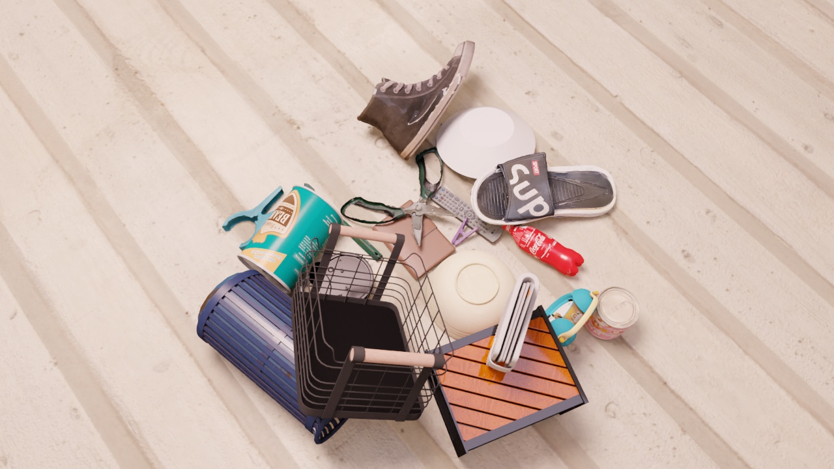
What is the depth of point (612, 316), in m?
0.886
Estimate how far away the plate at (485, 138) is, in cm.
104.3
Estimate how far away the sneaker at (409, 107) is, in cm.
103.3
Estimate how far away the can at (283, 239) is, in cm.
94.9
